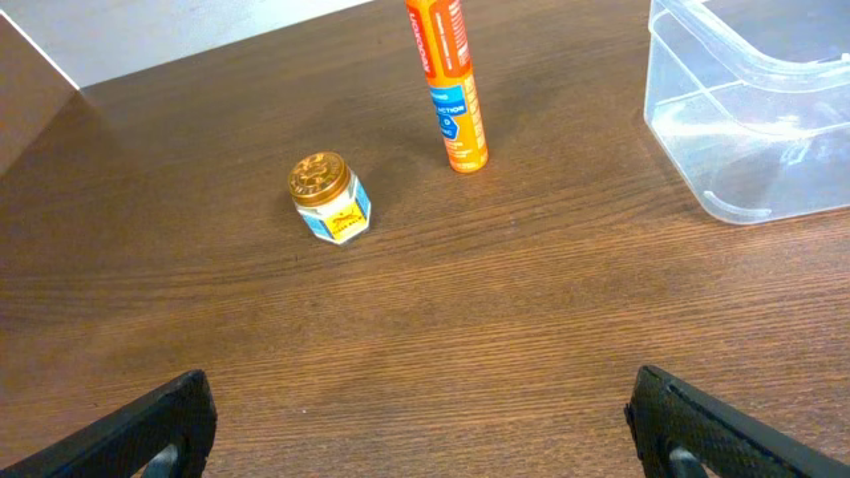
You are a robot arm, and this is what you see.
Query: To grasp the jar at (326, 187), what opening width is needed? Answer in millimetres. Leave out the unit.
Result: 42
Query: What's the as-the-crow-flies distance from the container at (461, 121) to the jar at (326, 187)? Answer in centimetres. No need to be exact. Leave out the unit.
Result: 9
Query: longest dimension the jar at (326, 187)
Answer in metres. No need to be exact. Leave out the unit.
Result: 0.06
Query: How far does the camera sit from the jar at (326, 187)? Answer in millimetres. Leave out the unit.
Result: 261
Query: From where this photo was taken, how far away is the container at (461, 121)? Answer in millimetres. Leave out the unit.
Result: 273
